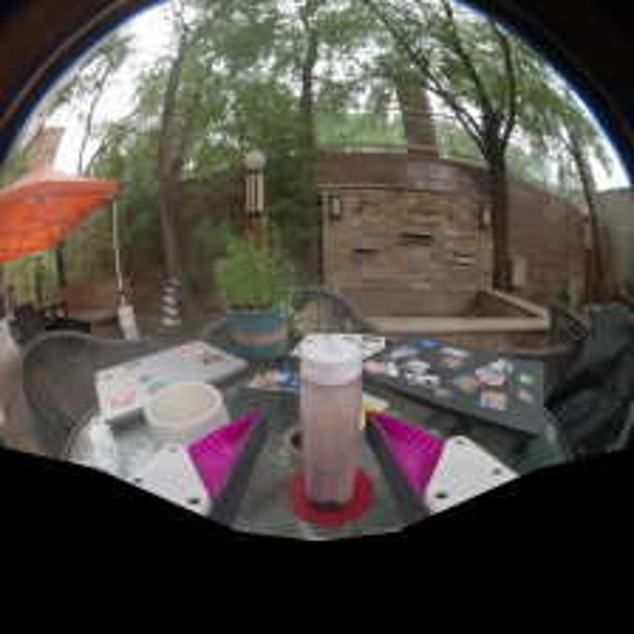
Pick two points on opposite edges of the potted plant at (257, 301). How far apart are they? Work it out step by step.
Real span ~ 23.6 cm
Edges: (257, 247), (257, 355)
Apparent span = 355 - 247 = 108 px
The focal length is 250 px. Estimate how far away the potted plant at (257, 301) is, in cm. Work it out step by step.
Distance = focal length * real span / apparent span = 250 * 23.6 / 108 = 54.6 cm
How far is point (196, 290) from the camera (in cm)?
308.9
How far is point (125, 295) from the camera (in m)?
2.62
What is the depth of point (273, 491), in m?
0.21
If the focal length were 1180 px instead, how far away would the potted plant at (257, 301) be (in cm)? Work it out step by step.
Distance = focal length * real span / apparent span = 1180 * 23.6 / 108 = 257.9 cm
